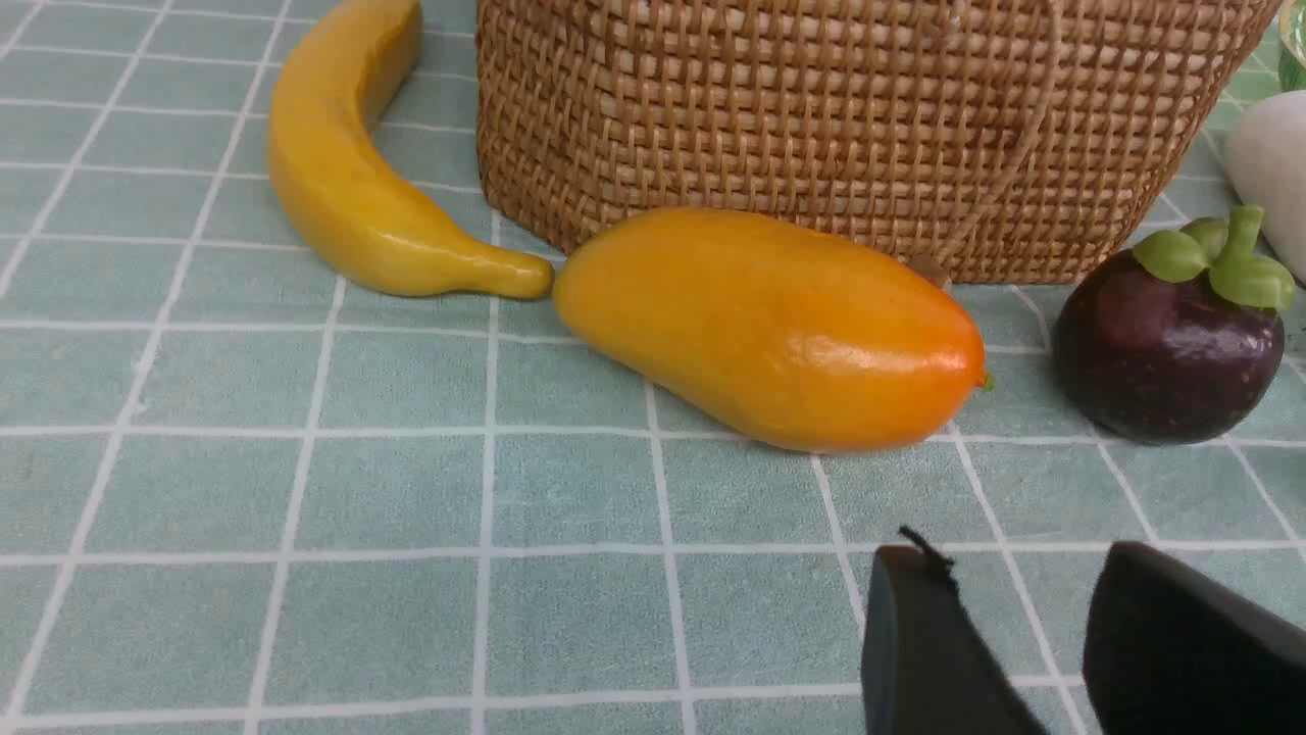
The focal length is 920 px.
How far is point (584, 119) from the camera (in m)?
0.268
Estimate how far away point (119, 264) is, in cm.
29.4
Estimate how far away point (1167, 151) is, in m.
0.297
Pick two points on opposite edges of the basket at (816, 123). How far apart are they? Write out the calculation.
Physical size ~ 23.5 cm
Edge pixels: (478, 142), (1190, 142)
Apparent size = 1190 - 478 = 712 px
